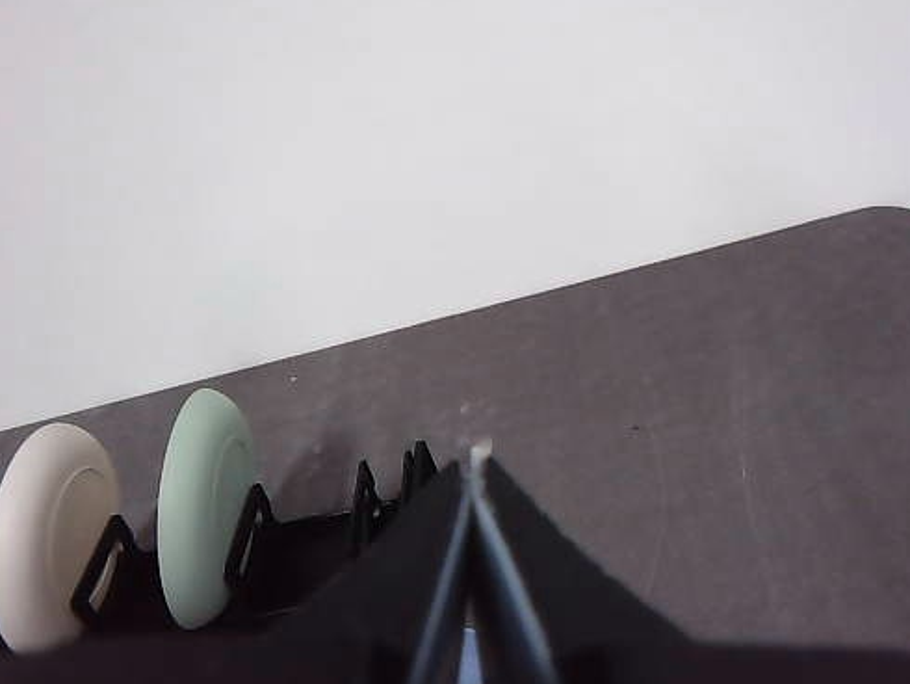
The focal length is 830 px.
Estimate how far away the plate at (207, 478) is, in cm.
63.7
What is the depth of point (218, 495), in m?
0.67
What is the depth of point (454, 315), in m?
1.03
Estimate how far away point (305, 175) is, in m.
0.93
